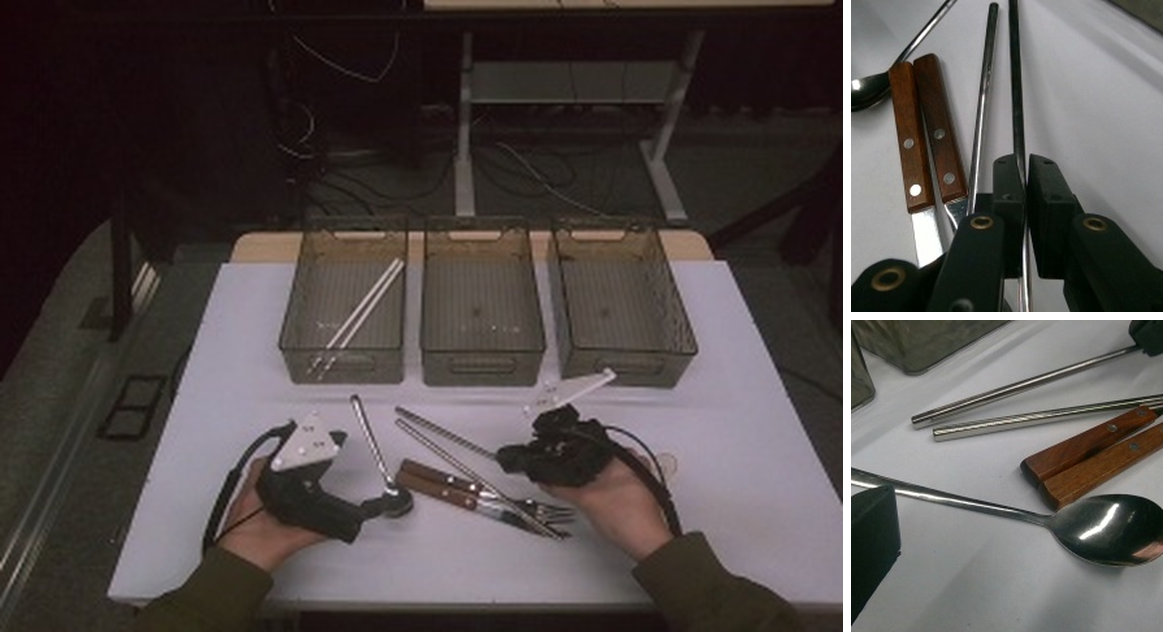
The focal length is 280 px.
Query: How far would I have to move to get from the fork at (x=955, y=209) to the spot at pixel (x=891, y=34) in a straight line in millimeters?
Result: 149
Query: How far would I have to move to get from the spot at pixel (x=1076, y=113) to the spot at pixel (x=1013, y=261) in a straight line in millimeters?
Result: 102
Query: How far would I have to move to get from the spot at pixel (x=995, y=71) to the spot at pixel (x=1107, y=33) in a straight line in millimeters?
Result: 72
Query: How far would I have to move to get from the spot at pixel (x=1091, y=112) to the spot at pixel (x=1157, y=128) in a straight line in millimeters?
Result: 32
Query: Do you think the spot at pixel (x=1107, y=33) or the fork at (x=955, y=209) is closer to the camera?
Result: fork at (x=955, y=209)
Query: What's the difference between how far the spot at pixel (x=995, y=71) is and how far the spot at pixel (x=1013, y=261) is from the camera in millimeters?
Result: 103
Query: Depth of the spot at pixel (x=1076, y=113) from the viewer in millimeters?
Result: 155
